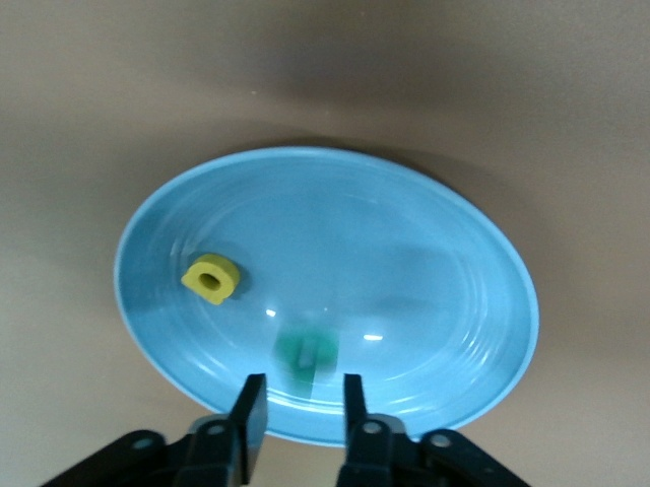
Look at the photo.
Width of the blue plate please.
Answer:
187 mm
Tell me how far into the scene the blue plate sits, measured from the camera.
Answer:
176 mm
